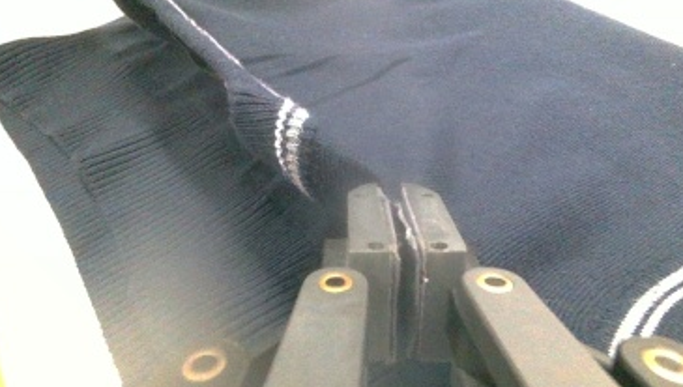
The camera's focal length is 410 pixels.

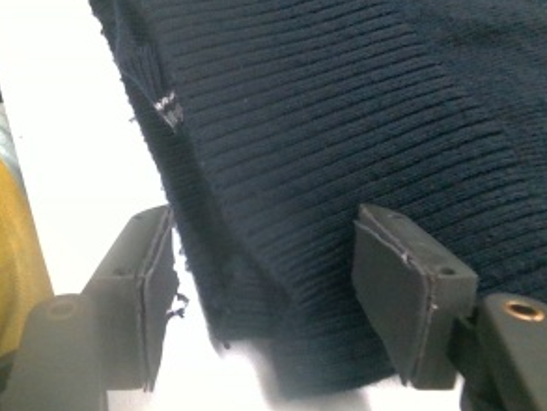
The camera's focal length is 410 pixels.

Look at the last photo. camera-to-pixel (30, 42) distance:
14.4 cm
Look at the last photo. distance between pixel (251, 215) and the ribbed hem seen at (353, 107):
4.6 cm
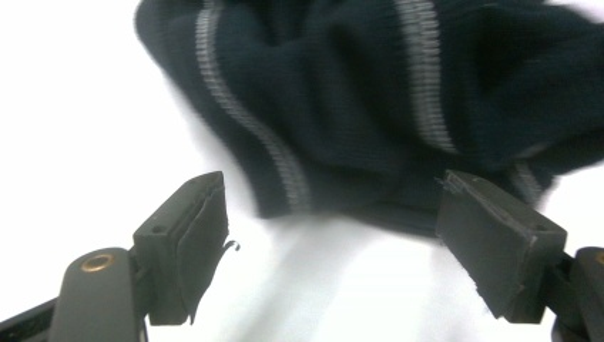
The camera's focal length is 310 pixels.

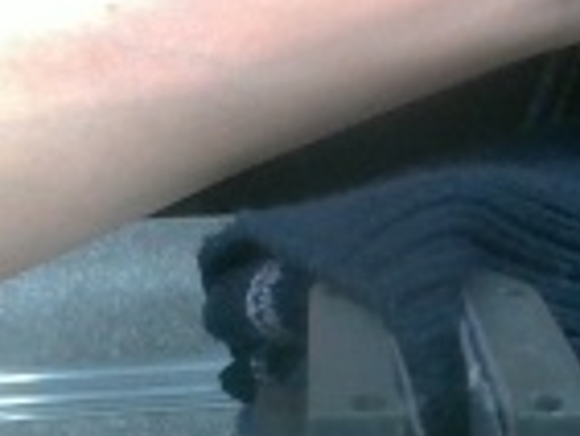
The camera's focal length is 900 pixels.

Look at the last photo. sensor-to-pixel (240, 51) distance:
17.6 cm
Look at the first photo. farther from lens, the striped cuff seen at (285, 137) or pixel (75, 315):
Pixel (75, 315)
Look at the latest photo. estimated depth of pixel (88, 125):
16.9 cm
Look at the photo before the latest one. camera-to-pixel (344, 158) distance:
11.1 cm
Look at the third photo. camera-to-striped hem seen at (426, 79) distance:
9.4 cm
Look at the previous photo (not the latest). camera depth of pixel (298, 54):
9.9 cm
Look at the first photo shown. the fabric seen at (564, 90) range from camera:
21.2 cm
